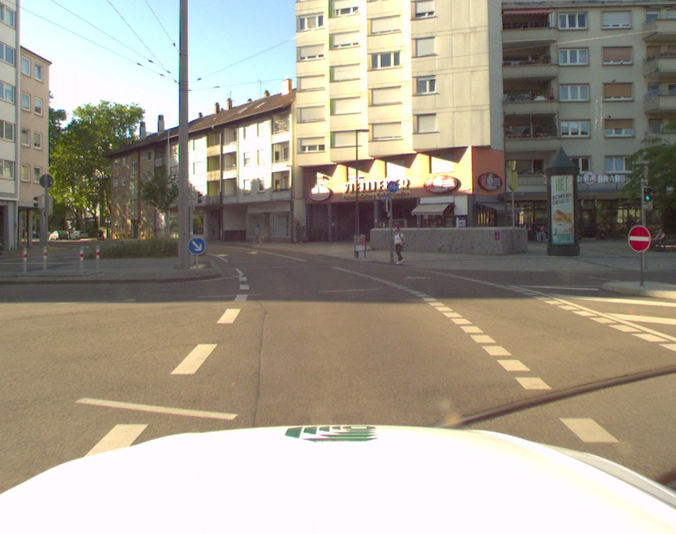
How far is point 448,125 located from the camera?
127ft

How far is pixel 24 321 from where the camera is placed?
9232mm

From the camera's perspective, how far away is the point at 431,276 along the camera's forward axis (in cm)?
2031

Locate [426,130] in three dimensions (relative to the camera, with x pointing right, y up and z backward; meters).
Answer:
(6.37, 9.78, -39.22)

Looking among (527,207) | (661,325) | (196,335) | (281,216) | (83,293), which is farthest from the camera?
(281,216)

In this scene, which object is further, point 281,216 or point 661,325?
point 281,216

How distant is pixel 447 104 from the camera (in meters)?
38.6

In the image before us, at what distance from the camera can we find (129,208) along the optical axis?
78.3 metres

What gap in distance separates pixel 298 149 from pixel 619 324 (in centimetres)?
4241

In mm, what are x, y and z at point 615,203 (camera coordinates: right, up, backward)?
(20972, 4873, -42103)

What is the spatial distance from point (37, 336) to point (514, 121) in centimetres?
4102

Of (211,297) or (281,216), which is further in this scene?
(281,216)

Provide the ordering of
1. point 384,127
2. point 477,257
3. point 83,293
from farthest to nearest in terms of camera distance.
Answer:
point 384,127, point 477,257, point 83,293

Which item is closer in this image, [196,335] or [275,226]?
[196,335]

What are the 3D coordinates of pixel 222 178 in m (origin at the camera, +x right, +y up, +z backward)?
(-12.77, 9.70, -59.71)

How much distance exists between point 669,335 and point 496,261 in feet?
64.7

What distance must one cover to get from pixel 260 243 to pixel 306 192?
6.69 m

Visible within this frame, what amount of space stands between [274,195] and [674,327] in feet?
152

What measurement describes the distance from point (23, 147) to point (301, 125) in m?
22.8

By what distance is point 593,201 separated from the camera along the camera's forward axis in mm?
42124

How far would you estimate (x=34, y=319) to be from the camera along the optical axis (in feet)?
30.9

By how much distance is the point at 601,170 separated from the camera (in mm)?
41931

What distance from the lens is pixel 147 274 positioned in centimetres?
2144
